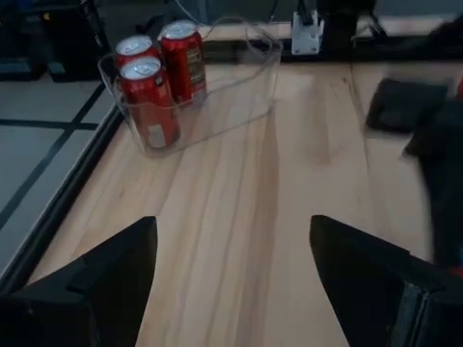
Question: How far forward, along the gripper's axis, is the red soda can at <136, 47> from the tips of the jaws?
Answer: 39.0 centimeters

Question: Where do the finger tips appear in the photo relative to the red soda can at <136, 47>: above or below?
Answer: Below

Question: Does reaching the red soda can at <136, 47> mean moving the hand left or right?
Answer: Left

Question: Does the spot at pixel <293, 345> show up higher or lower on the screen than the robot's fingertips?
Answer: Lower

